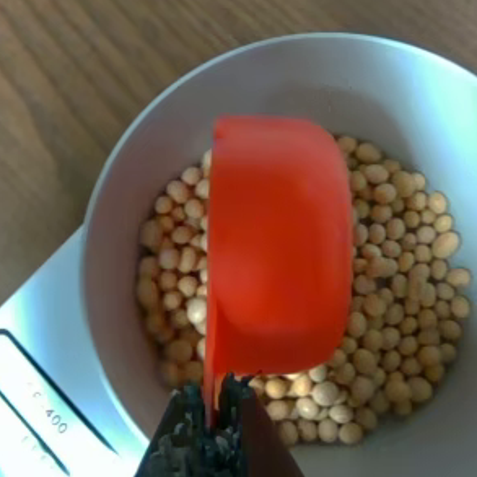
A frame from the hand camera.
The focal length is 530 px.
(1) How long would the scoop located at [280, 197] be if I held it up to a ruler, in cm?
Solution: 5.7
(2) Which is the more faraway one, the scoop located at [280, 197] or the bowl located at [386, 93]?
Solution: bowl
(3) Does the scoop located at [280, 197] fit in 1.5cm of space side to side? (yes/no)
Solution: No.
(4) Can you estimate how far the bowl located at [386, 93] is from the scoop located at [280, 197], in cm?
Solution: 6.0
